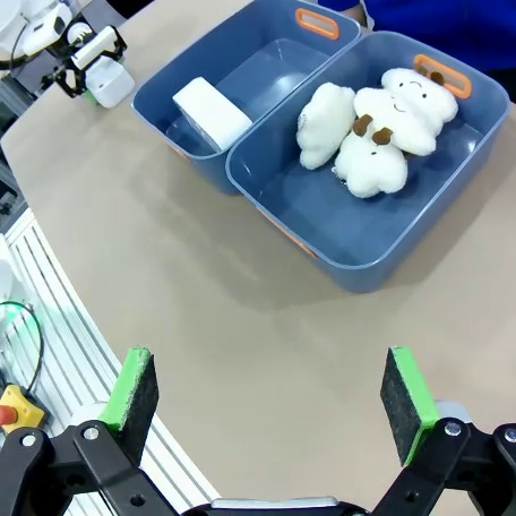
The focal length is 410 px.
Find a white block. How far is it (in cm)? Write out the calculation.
Location: (212, 111)
Opposite edges: (194, 128), (226, 97)
Apparent size = √((226 - 194)² + (128 - 97)²) = 45 px
Real size ≈ 5.4 cm
Depth = focal length × real size / apparent size = 410 × 5.4 / 45 = 49.2 cm
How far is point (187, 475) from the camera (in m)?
0.528
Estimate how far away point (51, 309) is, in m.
0.723
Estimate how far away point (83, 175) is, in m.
0.621
